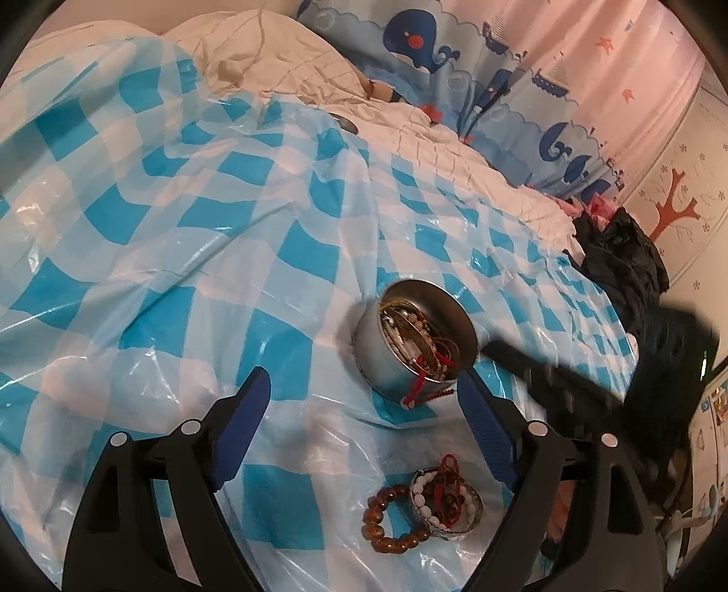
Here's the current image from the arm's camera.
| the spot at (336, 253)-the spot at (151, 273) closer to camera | The spot at (151, 273). |
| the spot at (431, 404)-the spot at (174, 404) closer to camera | The spot at (174, 404). |
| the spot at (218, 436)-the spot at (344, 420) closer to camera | The spot at (218, 436). |
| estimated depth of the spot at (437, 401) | 232 mm. |
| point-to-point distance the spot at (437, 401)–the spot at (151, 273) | 250 mm. |
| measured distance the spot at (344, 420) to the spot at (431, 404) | 84 mm. |
